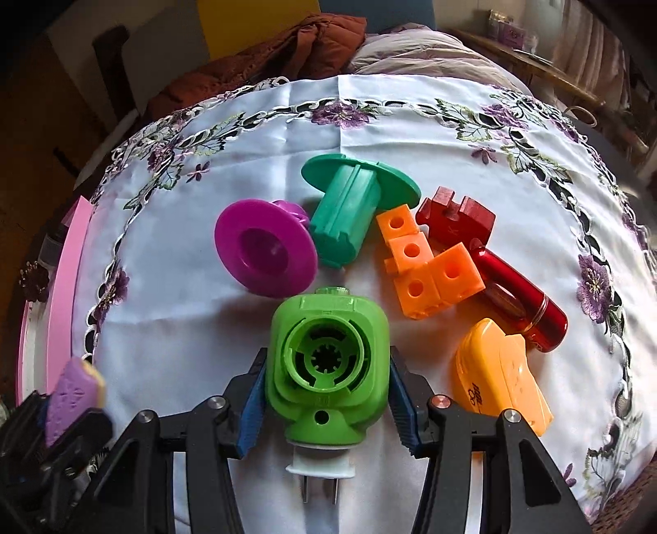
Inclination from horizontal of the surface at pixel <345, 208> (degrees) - 13 degrees
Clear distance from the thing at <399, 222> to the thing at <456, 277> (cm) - 2 cm
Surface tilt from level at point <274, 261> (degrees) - 46 degrees
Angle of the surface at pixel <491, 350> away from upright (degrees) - 84 degrees
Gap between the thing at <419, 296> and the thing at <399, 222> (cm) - 2 cm
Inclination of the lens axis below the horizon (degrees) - 61 degrees
